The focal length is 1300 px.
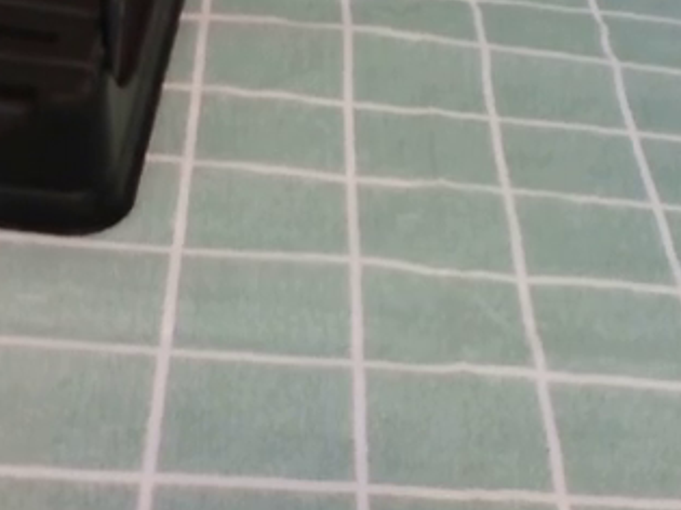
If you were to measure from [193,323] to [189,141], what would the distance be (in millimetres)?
75

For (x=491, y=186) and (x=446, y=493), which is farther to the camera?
(x=491, y=186)

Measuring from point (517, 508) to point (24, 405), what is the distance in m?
0.119

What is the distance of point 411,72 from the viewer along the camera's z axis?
0.438 metres

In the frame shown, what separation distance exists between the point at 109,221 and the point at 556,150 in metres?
0.146

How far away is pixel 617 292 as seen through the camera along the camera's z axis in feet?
1.217

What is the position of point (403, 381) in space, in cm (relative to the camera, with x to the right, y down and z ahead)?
(1.6, 3.3, 33.4)

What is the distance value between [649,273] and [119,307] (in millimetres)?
152

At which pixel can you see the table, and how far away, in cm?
[634, 156], 42.0 cm

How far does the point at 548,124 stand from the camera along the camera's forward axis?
1.404 feet

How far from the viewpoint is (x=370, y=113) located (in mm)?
418

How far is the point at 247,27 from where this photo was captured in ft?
1.456

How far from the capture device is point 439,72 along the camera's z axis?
0.440 metres

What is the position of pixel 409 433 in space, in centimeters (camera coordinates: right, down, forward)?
(1.7, 4.4, 32.3)

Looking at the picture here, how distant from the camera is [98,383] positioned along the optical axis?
32.2 centimetres

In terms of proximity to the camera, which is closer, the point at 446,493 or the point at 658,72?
the point at 446,493

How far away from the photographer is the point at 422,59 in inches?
17.50
